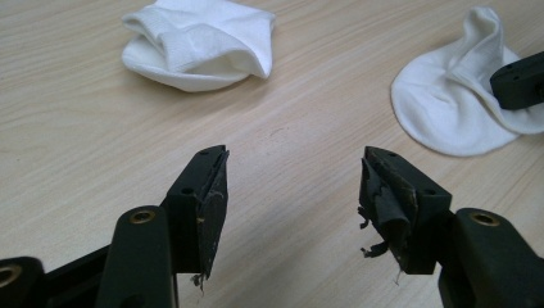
1. What's the range from the camera to the spot at [182, 75]?
Options: 27 cm | 50 cm | 92 cm | 15 cm
15 cm
2. Less than 20 cm from the camera: is that where the spot at [200, 196] is?
Options: No | Yes
Yes
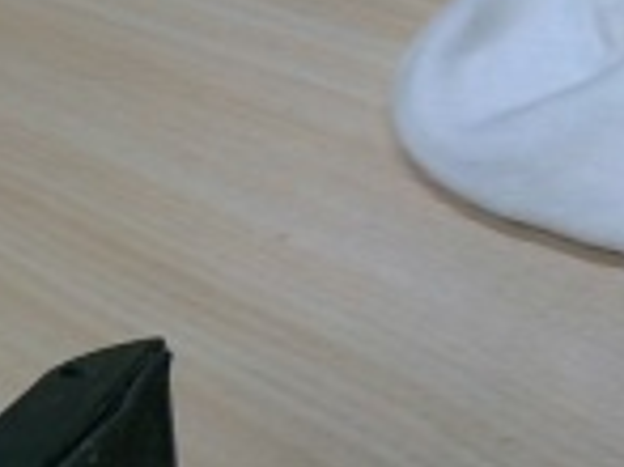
3. What's the range from the camera to the spot at [163, 129]?
Options: 19 cm | 35 cm
19 cm
4. Less than 7.6 cm from the camera: is that where the spot at [545, 278] is?
Options: No | Yes
No
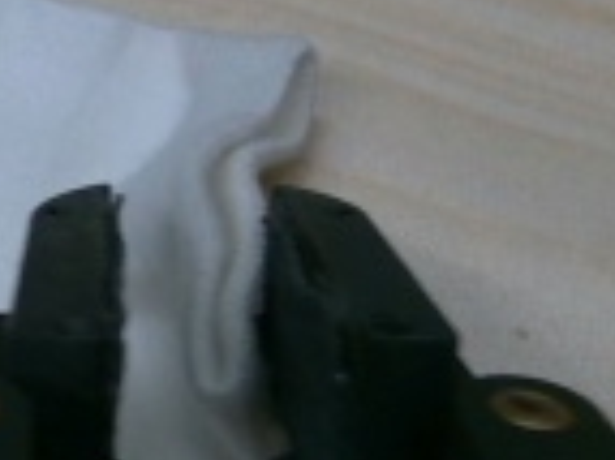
5. What's the range from the camera to the spot at [49, 328]?
Options: 14 cm | 7 cm | 10 cm
7 cm
6. Less than 20 cm from the camera: is that where the spot at [45, 393] is?
Options: Yes | No
Yes
